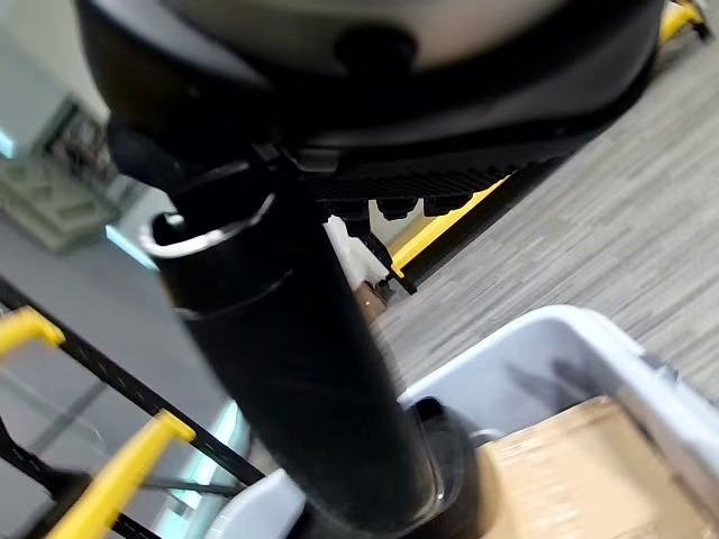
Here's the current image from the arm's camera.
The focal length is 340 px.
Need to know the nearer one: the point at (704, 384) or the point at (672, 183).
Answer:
point at (704, 384)
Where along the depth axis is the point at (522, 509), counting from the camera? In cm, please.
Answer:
27.6
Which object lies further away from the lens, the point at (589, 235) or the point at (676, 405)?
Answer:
point at (589, 235)
